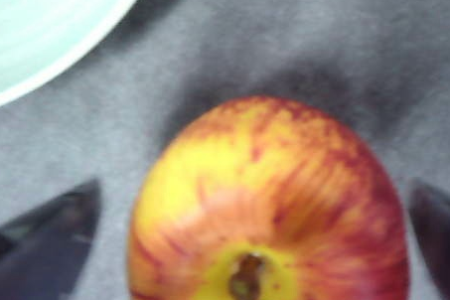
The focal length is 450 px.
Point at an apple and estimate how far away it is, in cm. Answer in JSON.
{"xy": [264, 215], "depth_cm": 9.0}
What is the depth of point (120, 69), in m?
0.154
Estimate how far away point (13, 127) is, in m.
0.158
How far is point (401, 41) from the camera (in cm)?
14.9
